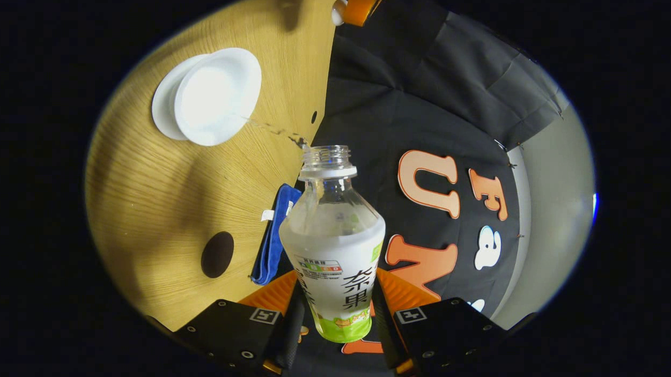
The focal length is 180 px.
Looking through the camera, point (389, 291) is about 91 millimetres away.
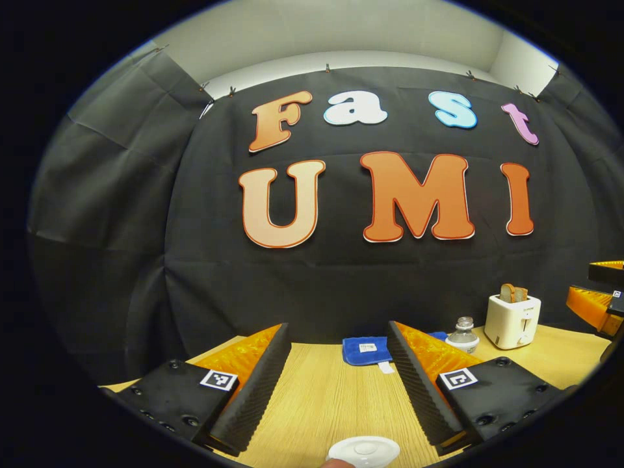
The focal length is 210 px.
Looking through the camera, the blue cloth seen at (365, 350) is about 510 millimetres away.
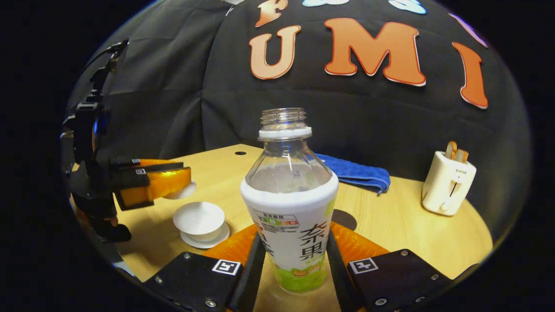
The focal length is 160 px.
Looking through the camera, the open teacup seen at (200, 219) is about 225 millimetres away.
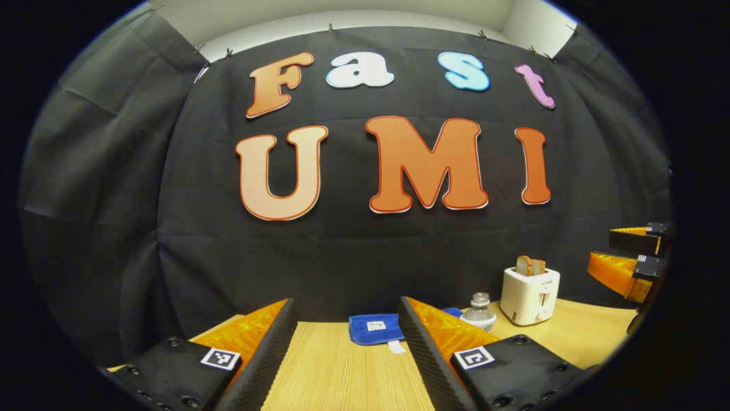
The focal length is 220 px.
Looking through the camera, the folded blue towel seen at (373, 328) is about 524 millimetres away.
